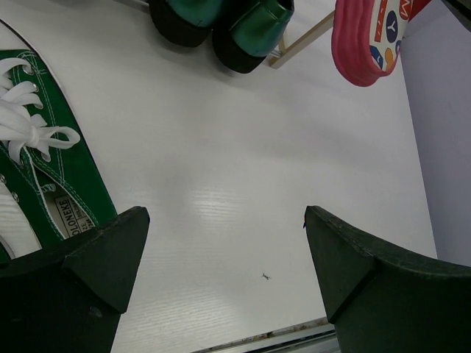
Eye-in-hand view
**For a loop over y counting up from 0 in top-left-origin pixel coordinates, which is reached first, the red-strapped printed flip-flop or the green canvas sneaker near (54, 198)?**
The red-strapped printed flip-flop

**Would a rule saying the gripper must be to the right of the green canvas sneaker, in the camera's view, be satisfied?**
Yes

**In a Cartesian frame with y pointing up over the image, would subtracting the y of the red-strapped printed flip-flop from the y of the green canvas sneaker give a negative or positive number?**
Negative

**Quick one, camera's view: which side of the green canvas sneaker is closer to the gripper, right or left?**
Right

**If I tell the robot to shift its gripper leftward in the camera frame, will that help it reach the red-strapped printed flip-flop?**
No

